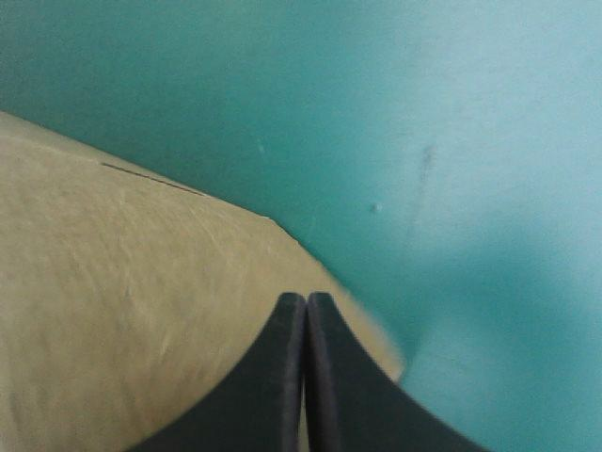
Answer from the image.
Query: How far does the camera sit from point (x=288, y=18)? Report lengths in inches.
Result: 10.2 inches
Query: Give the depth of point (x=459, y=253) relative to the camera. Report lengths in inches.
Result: 8.5 inches
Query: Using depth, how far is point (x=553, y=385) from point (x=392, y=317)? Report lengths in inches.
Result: 2.8 inches
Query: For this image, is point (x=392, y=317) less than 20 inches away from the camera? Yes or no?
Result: yes
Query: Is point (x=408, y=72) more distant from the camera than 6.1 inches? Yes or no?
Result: yes
